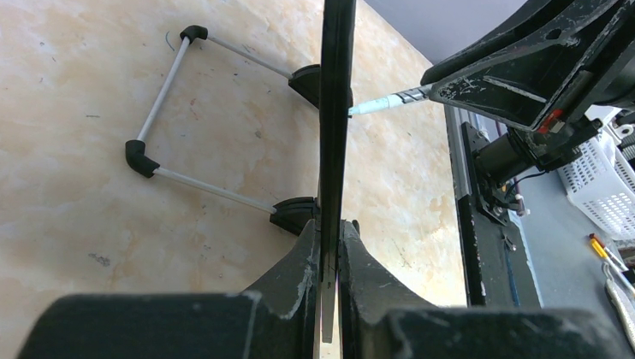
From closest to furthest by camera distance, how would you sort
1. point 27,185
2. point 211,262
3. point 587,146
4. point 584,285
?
point 27,185 → point 211,262 → point 584,285 → point 587,146

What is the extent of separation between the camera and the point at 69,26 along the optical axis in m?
0.250

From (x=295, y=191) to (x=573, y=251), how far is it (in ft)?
2.005

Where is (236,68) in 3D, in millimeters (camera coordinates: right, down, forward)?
(-72, -99, 334)

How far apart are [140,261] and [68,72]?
0.129 m

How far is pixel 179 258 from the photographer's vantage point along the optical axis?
21.5 centimetres

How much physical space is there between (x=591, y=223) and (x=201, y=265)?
93.9 centimetres

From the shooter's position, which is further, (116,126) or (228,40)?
(228,40)

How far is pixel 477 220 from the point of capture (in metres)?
0.463

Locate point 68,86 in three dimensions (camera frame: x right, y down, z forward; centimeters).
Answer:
(-15.1, -5.6, 22.7)

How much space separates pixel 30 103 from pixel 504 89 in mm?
292

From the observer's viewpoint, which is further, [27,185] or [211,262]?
[211,262]

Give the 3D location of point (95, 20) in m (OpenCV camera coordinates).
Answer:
(-0.157, -0.113, 0.266)

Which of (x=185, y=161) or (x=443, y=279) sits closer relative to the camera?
(x=185, y=161)

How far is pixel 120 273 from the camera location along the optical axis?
0.192 meters

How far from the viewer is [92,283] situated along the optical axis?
0.600 feet

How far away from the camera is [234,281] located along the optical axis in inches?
8.97

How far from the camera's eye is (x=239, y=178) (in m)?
0.273

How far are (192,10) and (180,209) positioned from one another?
204mm

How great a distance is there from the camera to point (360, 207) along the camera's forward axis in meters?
0.344

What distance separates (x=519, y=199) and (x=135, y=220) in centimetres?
53.8

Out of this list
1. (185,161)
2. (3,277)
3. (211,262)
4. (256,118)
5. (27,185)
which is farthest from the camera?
(256,118)

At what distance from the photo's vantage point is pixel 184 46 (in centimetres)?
30.2
